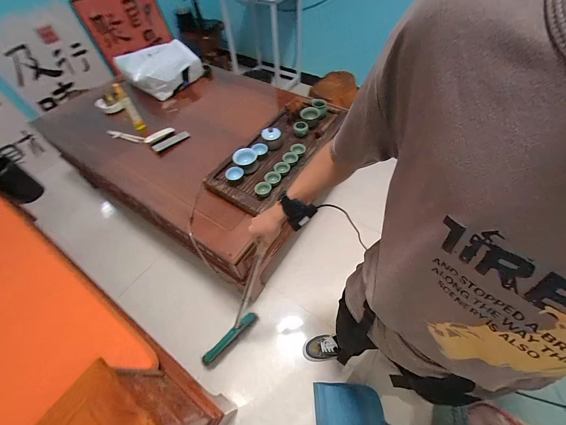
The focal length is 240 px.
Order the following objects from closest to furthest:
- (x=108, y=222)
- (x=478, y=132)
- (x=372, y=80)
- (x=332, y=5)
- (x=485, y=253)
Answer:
(x=478, y=132) → (x=485, y=253) → (x=372, y=80) → (x=108, y=222) → (x=332, y=5)

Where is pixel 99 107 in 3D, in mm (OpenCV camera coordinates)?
(-964, -552, 1276)

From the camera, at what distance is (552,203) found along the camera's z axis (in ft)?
0.502

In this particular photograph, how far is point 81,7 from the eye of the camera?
1.665m

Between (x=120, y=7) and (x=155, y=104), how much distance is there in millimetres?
808

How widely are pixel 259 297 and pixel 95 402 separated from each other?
0.774m

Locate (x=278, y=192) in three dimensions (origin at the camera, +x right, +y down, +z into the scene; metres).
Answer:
(-0.016, -0.074, 0.904)

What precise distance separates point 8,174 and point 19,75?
0.613 m

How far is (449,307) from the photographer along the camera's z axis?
0.850 ft

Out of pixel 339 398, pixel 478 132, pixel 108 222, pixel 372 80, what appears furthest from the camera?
pixel 108 222

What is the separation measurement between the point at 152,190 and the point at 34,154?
1.414 meters

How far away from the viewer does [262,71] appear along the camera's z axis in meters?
2.356

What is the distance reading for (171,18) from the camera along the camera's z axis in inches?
82.43

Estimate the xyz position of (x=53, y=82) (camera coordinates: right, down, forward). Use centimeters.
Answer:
(-152.6, -86.5, 161.5)

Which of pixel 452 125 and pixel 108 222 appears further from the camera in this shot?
pixel 108 222

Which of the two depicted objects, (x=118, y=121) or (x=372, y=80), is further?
(x=118, y=121)

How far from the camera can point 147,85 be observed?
4.213 feet

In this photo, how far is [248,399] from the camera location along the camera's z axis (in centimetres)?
102.3

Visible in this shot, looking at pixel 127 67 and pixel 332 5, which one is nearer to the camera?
pixel 127 67

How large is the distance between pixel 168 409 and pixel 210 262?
44.9 centimetres

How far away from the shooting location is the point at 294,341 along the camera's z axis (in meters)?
1.123

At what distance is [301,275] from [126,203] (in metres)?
0.981

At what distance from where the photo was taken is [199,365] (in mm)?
1068
